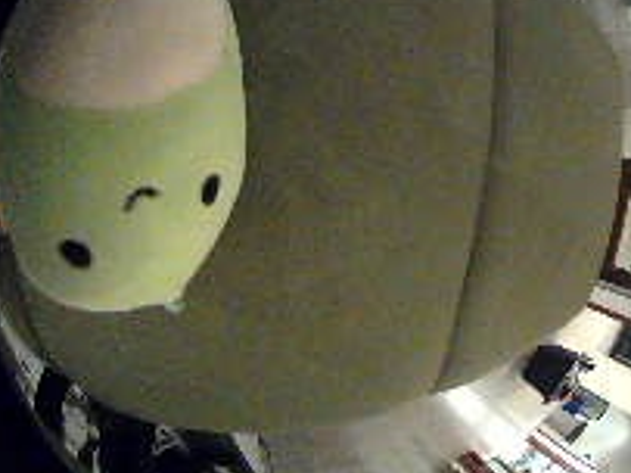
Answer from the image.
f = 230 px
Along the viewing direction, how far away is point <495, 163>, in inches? 6.6in
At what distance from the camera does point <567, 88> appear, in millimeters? 147mm
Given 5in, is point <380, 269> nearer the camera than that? no
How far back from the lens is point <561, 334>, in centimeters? 110.8cm
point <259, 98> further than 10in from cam no
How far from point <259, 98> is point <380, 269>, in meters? 0.153m
